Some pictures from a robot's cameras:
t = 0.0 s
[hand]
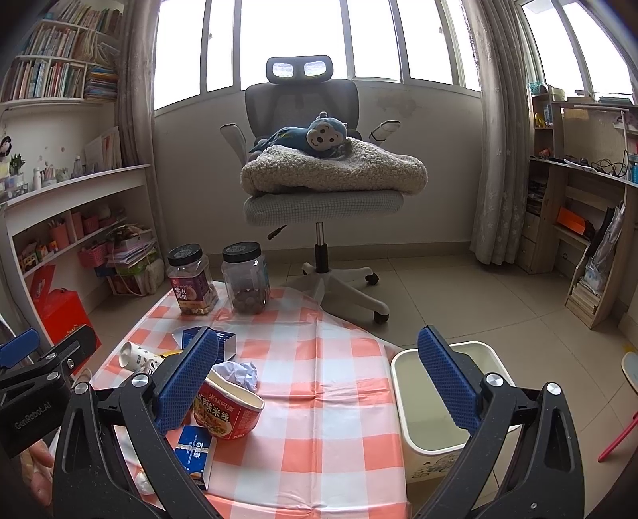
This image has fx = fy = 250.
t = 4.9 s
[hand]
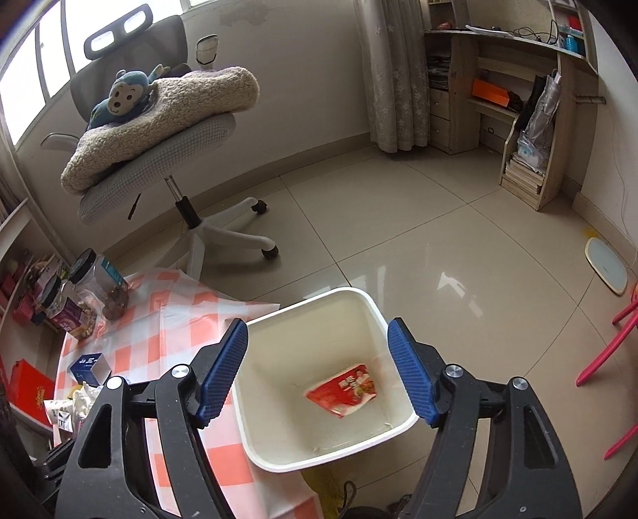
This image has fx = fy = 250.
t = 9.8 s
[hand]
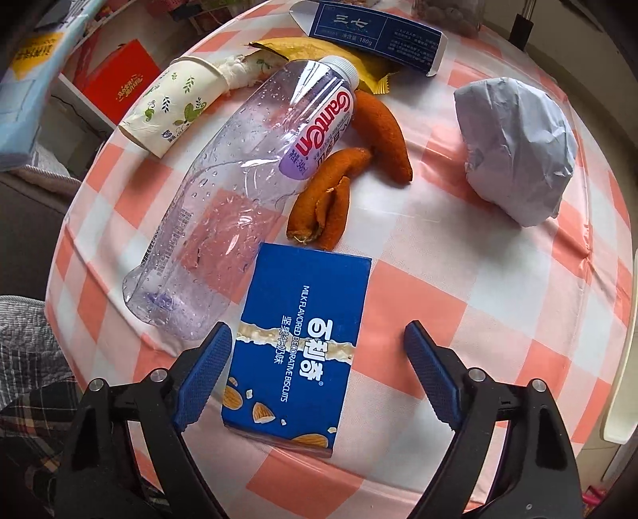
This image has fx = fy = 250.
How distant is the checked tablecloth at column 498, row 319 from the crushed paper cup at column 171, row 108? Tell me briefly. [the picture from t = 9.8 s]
25.5 cm
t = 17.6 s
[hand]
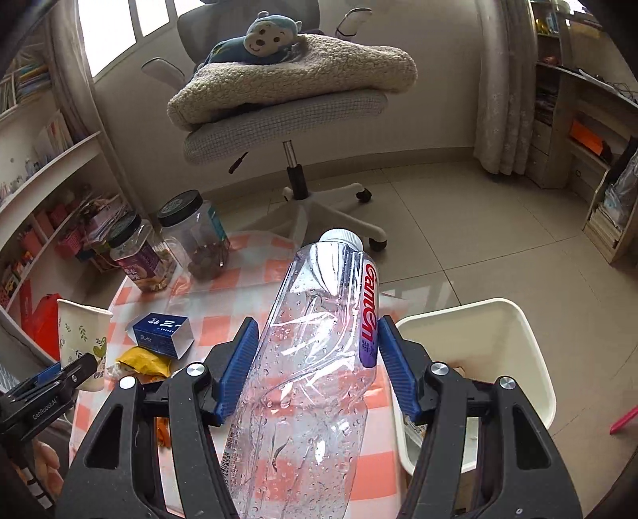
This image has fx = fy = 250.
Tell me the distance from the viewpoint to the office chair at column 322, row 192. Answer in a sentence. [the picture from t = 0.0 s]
It's about 65.7 cm away.
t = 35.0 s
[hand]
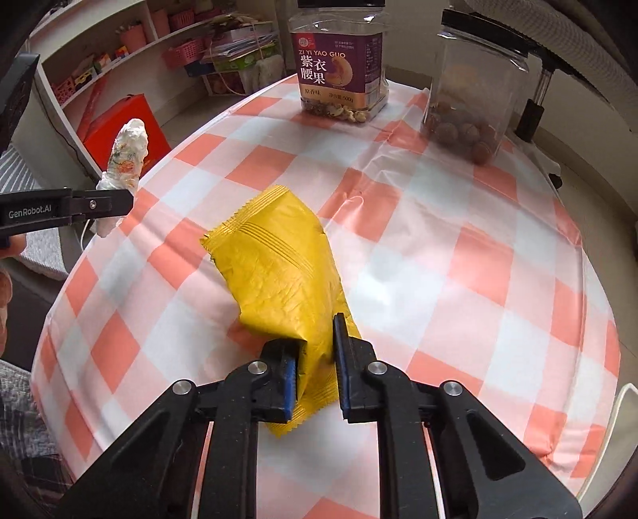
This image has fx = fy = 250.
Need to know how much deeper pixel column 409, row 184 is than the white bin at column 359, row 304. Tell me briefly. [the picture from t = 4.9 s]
Approximately 64.2 cm.
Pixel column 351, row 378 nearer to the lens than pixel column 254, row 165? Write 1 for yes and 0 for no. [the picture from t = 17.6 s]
1
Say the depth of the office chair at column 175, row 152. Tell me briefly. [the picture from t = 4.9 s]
Maybe 42.9 cm.
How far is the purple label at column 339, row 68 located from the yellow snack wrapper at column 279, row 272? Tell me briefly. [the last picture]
Best guess: 22.9 cm.
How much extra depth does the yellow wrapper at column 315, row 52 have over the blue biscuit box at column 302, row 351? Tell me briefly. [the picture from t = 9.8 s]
3.7 cm.
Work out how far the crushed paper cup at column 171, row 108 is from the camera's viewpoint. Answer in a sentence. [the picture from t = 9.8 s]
It's 13.1 cm away.
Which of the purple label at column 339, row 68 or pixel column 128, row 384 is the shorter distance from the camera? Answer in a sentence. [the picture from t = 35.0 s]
That would be pixel column 128, row 384.
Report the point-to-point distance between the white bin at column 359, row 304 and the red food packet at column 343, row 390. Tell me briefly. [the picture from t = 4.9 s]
approx 21.7 cm
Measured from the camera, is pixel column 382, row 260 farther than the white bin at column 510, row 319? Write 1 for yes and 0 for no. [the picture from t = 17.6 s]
1
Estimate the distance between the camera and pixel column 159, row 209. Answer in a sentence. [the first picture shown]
I'd say 126.0 cm.
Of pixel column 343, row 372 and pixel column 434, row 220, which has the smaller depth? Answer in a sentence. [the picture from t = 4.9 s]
Pixel column 343, row 372 sits closer.
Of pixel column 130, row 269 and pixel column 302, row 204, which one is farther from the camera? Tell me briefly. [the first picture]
Probably pixel column 130, row 269.
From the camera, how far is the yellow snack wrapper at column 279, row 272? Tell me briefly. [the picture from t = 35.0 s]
10.0 cm from the camera.
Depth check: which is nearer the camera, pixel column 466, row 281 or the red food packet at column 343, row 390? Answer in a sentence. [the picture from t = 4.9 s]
The red food packet at column 343, row 390 sits closer.
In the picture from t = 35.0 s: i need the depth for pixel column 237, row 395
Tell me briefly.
Around 6.3 cm.
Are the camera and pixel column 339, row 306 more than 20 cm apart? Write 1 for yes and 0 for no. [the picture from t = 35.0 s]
0
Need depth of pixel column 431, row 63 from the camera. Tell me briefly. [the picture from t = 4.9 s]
Estimated at 88.4 cm.
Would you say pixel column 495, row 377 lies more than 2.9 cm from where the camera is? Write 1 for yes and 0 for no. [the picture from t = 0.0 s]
1
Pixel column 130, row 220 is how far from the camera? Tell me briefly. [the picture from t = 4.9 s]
109.9 cm from the camera.
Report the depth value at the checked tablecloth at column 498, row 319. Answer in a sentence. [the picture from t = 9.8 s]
The depth is 10.8 cm.
